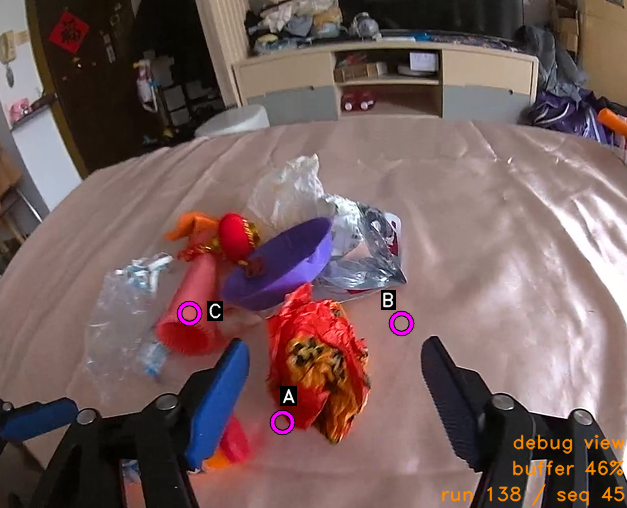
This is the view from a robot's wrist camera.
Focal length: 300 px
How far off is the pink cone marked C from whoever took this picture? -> 157 millimetres
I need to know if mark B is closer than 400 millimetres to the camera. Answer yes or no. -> Yes
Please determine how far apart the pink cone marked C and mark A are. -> 77 millimetres
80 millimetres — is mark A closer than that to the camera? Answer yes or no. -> No
